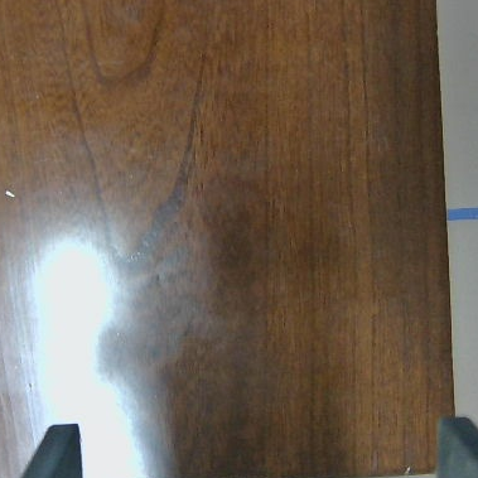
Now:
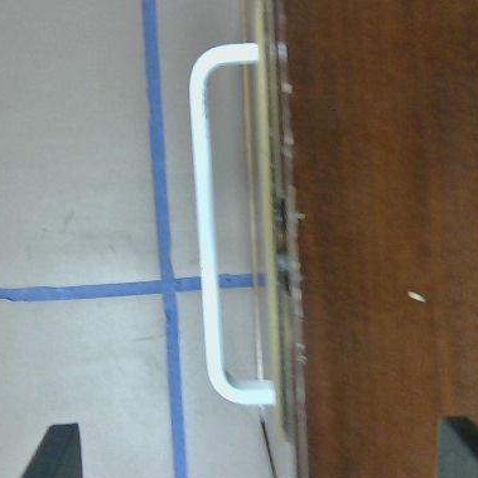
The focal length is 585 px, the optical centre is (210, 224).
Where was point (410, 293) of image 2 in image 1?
[6, 191]
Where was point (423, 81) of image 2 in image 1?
[6, 32]
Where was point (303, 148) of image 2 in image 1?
out of view
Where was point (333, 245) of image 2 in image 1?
out of view
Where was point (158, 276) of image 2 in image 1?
out of view
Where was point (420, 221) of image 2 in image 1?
[11, 136]
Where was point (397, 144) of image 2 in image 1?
out of view
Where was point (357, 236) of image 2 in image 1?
out of view
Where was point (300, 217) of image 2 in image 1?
out of view
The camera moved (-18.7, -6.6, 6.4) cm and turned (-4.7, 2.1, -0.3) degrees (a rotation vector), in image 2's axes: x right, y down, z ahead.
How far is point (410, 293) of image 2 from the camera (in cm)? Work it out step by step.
Match in image 1: (6, 191)
Lens distortion: small
Without the rotation = (6, 191) rotated by (4.7, -2.1, 0.3) degrees = (-20, 141)
Shift in x = -20 - 410 = -430 px
Pixels from centre = -20 - 210 = -230 px
Depth = (focal length × move right - pixels from centre × move ahead) / shift = (585 × (-18.7) - (-230) × 6.4) / (-430) = (-10939.5 - (-1472)) / (-430) = -9467.5 / (-430) = 22.0 cm
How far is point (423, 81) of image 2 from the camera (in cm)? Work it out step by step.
Match in image 1: (6, 32)
Lens distortion: small
Without the rotation = (6, 32) rotated by (4.7, -2.1, 0.3) degrees = (-24, -27)
Shift in x = -24 - 423 = -447 px
Pixels from centre = -24 - 210 = -234 px
Depth = (focal length × move right - pixels from centre × move ahead) / shift = (585 × (-18.7) - (-234) × 6.4) / (-447) = (-10939.5 - (-1497.6)) / (-447) = -9441.9 / (-447) = 21.1 cm
